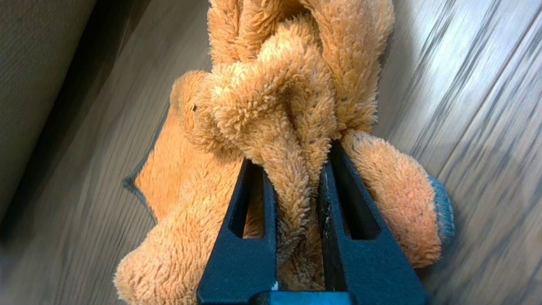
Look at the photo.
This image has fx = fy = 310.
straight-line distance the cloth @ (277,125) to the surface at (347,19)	3.6 cm
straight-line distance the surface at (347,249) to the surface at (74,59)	20.8 cm
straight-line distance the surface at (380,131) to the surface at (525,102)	4.7 cm
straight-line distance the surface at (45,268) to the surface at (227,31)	20.3 cm
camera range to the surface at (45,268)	20.1 cm
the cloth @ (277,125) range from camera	9.0 cm
